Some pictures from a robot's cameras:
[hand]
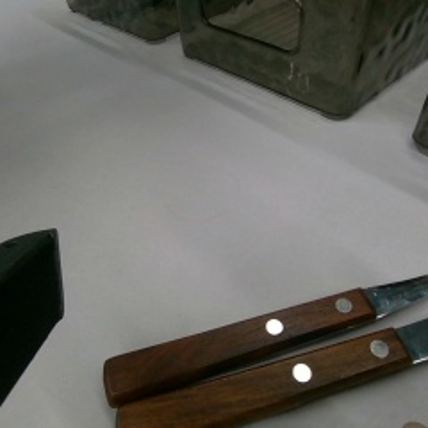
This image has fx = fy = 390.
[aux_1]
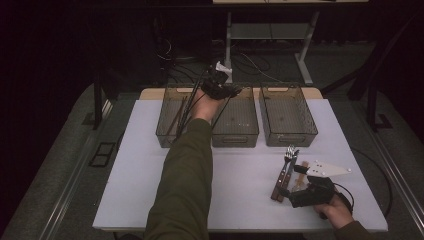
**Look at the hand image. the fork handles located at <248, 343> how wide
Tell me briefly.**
The estimated width of the fork handles located at <248, 343> is 1.3 cm.

